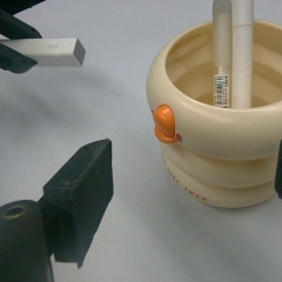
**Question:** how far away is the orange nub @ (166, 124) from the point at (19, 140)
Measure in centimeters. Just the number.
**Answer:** 19.6

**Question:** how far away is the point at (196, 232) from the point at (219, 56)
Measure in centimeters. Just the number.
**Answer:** 12.1

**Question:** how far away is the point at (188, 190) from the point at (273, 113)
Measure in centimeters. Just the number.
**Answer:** 8.7

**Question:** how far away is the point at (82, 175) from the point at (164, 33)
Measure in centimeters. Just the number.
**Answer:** 30.8

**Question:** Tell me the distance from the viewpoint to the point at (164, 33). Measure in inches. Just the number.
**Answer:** 13.3

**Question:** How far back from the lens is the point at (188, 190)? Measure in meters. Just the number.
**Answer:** 0.177

